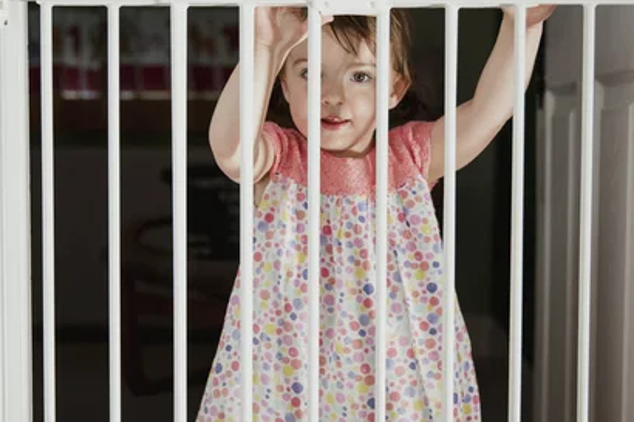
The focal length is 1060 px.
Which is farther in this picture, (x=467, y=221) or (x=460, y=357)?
(x=467, y=221)

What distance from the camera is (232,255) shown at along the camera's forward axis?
1.97m

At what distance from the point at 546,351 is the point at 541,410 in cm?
11

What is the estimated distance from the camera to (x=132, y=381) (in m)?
1.99

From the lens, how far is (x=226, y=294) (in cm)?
197

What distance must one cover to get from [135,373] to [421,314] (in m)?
0.90

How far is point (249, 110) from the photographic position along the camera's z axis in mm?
1003

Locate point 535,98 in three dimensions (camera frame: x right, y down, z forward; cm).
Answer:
(39, -20, 186)

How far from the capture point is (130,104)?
1969 mm

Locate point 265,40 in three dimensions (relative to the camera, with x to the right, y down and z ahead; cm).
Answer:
(-5, -18, 113)

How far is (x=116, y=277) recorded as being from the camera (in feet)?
3.37

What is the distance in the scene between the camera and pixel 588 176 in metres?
1.00

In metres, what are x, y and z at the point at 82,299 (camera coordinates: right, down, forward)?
(-0.44, 0.16, 1.98)

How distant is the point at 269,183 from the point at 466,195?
706 mm

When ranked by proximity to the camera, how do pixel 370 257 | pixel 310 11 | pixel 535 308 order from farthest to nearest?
pixel 535 308, pixel 370 257, pixel 310 11

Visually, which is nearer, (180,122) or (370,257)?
(180,122)

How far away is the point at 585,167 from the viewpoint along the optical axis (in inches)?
39.5

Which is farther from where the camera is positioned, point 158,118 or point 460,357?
point 158,118

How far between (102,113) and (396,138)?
0.86 meters

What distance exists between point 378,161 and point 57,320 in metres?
1.18

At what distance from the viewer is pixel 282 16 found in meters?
1.13

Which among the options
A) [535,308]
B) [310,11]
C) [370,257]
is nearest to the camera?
[310,11]

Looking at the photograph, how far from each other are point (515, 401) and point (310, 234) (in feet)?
0.84
